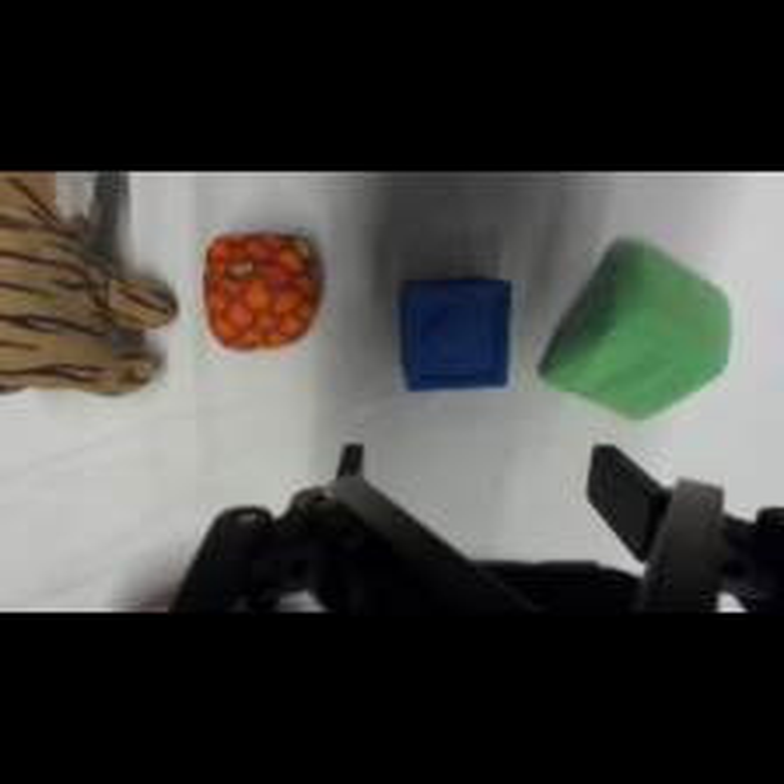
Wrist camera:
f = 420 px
1. Would the blue cube near column 456, row 334 have to move rightward in the image to sit directly above or below the green block near column 649, row 334?
A) no B) yes
B
2. Which image direction, left or right, takes a centred tool away from the green block near column 649, row 334?
A) left B) right
A
